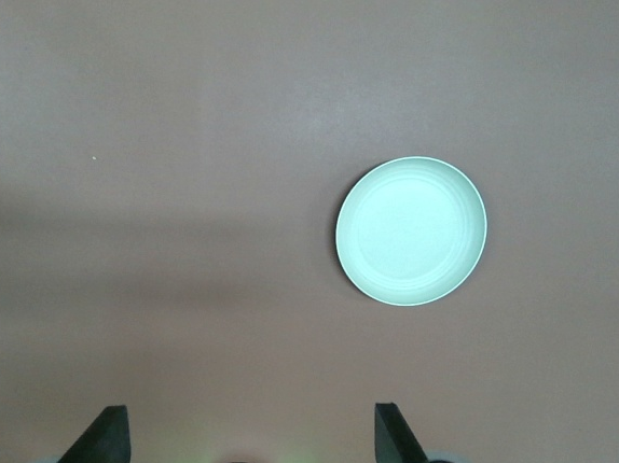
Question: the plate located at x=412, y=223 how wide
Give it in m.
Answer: My estimate is 0.224 metres.

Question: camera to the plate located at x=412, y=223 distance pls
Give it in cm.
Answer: It's 62.9 centimetres away.

